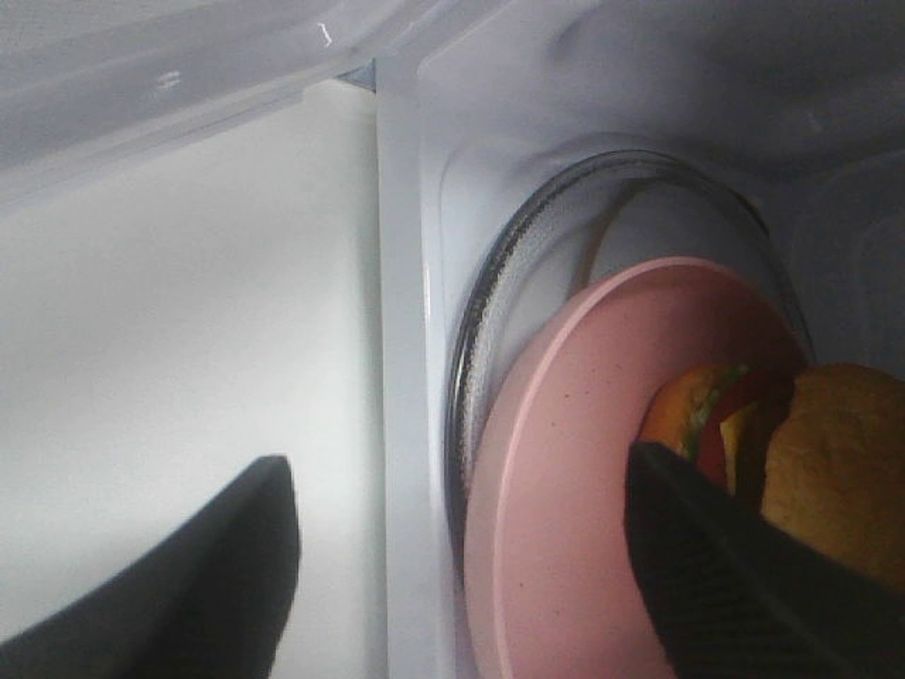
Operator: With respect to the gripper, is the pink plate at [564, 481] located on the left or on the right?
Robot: Right
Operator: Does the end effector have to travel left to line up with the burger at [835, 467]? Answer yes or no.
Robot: No
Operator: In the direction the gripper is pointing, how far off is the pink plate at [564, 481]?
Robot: 11.6 cm
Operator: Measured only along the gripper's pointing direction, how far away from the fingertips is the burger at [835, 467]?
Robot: 8.4 cm
